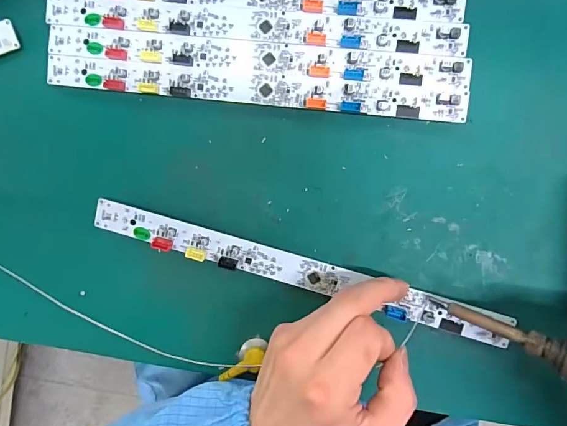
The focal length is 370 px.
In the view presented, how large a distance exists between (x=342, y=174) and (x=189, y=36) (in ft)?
0.47

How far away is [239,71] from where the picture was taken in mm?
253

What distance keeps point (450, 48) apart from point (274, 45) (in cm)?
11.6

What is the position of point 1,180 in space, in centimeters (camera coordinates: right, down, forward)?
(-23.1, -2.7, 30.5)

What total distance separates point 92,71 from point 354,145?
19.4cm

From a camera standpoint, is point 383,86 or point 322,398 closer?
point 322,398

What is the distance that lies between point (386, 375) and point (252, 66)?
21.2cm

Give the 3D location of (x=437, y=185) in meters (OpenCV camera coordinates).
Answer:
(0.106, -0.019, 0.254)

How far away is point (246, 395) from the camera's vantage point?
0.789 feet

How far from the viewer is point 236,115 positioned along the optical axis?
0.852ft

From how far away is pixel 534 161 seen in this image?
0.25 m

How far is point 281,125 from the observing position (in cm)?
26.1

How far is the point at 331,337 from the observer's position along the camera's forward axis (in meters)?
0.20

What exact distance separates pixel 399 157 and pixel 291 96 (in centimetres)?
8.5

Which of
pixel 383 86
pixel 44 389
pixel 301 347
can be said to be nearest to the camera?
pixel 301 347

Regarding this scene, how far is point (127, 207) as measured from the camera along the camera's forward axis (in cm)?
26.5

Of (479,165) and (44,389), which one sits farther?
(44,389)

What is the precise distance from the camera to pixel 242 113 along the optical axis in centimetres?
25.9

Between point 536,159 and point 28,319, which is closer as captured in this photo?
point 536,159

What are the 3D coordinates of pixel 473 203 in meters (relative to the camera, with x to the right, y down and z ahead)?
(0.129, -0.007, 0.252)

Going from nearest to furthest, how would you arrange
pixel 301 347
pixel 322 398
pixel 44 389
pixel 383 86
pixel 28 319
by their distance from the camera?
1. pixel 322 398
2. pixel 301 347
3. pixel 383 86
4. pixel 28 319
5. pixel 44 389

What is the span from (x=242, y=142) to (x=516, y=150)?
187 mm

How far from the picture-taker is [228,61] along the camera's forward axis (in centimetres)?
25.3
